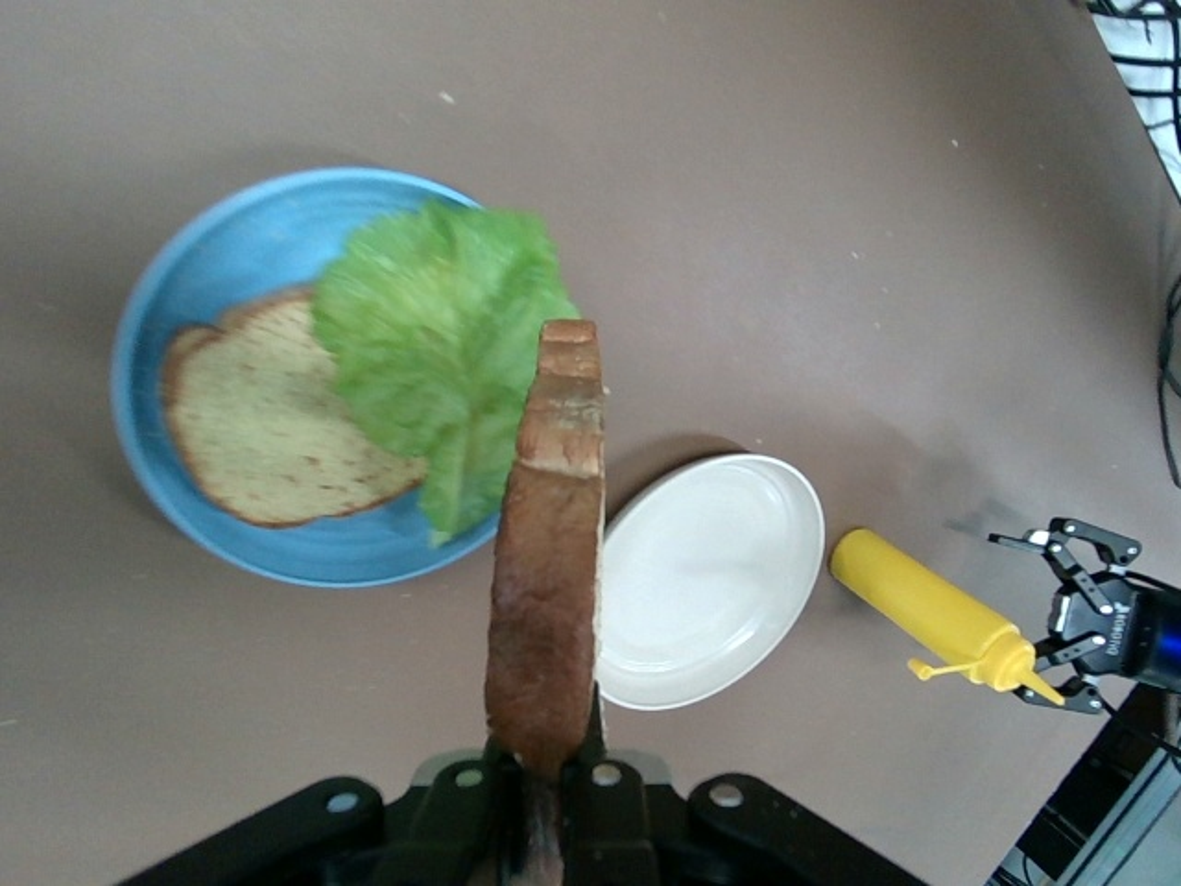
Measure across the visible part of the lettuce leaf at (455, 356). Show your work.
Real size ~ 10.8 cm
Edge pixels: (352, 411), (567, 297)
Size in pixels = sqrt((567 - 352)**2 + (411 - 297)**2) = 243 px
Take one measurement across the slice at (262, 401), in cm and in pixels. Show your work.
Real size ~ 10.3 cm
Edge pixels: (215, 328), (337, 515)
Size in pixels = sqrt((337 - 215)**2 + (515 - 328)**2) = 223 px
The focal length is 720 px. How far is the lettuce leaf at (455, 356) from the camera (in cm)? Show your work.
Distance = focal length * real size / size in pixels = 720 * 10.8 / 243 = 32.0 cm
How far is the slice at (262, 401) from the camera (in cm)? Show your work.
Distance = focal length * real size / size in pixels = 720 * 10.3 / 223 = 33.3 cm
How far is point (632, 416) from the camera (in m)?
0.437
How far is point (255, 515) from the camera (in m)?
0.332
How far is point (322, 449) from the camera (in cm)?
33.4
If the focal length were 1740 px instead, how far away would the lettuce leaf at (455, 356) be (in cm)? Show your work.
Distance = focal length * real size / size in pixels = 1740 * 10.8 / 243 = 77.3 cm
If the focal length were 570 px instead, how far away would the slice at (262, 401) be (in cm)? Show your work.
Distance = focal length * real size / size in pixels = 570 * 10.3 / 223 = 26.3 cm
